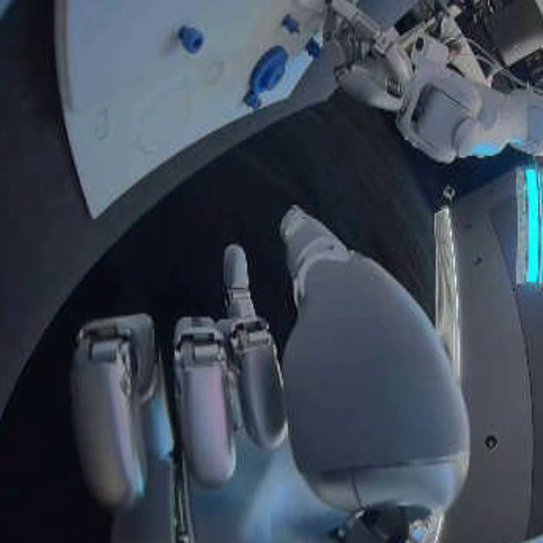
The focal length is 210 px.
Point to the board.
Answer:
(155, 16)

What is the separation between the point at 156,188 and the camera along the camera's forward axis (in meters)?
0.266

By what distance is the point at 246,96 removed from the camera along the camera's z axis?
0.263m

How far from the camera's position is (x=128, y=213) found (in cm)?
23.7

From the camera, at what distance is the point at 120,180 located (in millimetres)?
175

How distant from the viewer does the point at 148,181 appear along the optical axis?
239mm

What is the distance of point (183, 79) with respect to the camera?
152 mm

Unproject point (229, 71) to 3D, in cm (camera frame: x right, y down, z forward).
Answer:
(-4.9, -17.5, 19.4)

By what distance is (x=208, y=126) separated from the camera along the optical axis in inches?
9.95

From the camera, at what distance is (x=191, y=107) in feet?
0.634

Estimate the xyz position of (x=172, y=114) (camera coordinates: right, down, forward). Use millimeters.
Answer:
(-98, -124, 177)
